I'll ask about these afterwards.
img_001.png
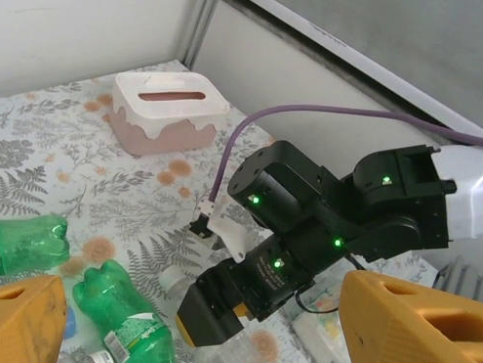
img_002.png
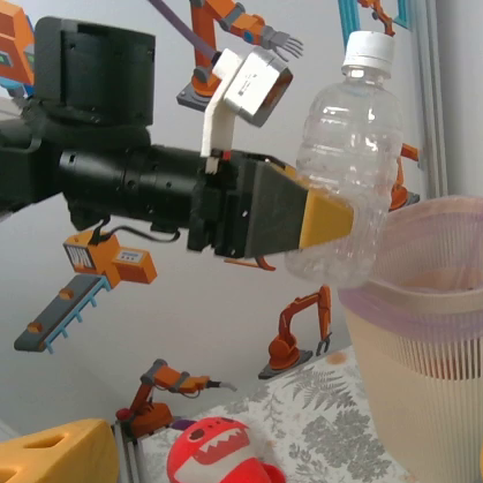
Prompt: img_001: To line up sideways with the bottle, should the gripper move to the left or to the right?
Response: left

